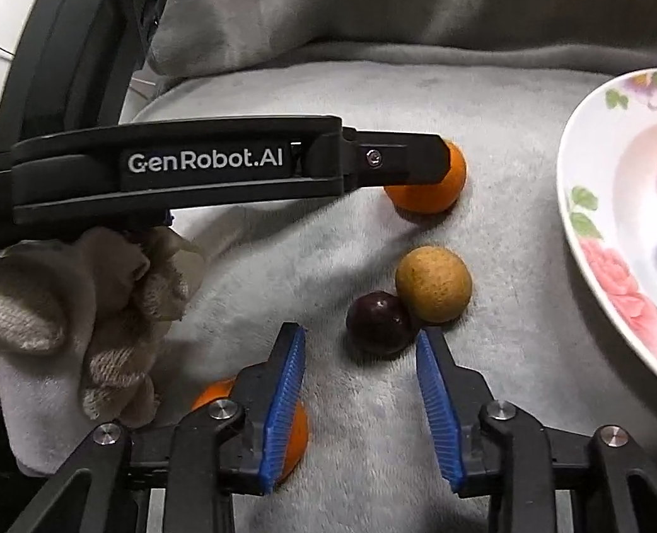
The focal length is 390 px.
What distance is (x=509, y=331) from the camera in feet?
0.415

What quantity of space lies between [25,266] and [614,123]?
21.7 cm

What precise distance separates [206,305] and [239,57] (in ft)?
0.854

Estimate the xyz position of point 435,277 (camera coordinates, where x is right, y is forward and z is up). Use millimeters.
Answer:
(36, 126, -4)

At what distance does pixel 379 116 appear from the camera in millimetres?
220

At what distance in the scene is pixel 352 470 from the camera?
0.120 m

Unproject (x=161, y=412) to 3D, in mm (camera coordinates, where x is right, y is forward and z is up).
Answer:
(-78, 160, -69)

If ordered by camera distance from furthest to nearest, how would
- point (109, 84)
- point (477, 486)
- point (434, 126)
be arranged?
point (434, 126) > point (109, 84) > point (477, 486)

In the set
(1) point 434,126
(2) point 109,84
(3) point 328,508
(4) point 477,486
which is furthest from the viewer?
(1) point 434,126

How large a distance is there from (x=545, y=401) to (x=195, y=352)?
149 mm

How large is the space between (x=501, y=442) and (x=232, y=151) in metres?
0.086

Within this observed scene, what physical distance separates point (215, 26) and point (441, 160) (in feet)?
0.989

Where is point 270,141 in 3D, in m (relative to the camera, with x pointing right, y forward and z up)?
(-0.014, 0.085, 0.029)

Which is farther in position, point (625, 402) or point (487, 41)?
point (487, 41)

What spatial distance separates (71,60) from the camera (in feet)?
0.243

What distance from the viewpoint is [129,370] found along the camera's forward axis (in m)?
0.107

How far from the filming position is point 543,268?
13.3 cm

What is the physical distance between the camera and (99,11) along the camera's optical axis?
0.073 m

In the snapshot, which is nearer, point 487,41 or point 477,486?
point 477,486

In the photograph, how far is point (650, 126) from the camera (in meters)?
0.124

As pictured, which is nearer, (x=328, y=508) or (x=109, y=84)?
(x=109, y=84)

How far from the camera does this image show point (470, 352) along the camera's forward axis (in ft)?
0.421

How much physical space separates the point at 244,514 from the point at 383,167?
0.133 meters
